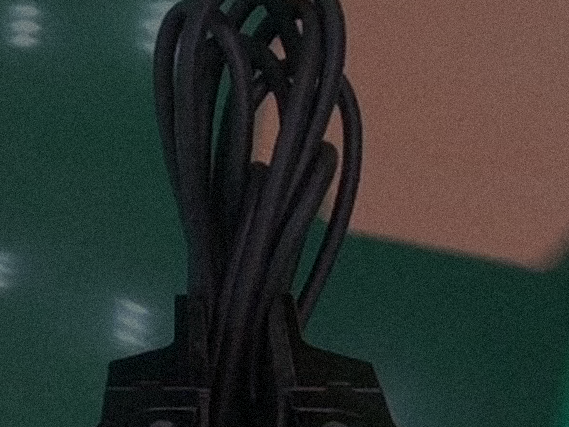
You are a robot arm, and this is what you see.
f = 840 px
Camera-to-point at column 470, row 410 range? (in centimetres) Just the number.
48.3

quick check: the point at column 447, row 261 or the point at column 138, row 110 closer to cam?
point at column 447, row 261

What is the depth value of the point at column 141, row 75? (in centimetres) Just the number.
74.9

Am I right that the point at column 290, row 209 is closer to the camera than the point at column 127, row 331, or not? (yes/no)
Yes.

